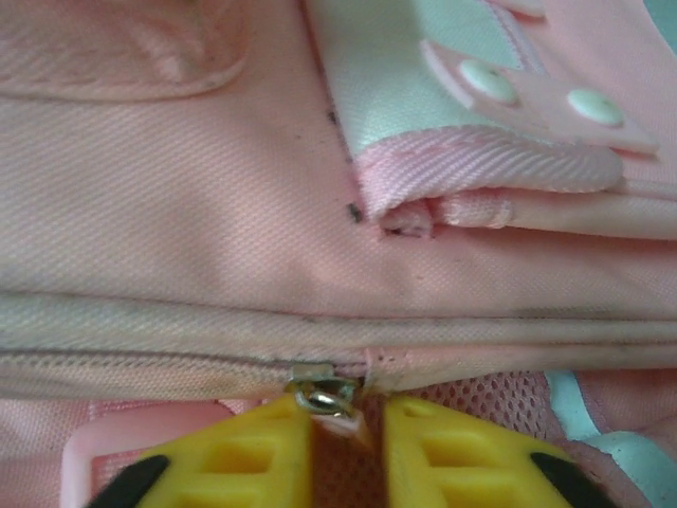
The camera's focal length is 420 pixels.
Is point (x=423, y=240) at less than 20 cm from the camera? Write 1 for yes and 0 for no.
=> 1
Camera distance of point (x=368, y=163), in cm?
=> 8.3 cm
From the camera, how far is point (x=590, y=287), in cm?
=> 9.9 cm
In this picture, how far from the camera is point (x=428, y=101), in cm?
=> 8.8 cm
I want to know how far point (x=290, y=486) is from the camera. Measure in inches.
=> 2.2 in
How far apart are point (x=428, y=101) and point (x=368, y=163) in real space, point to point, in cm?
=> 2.0 cm
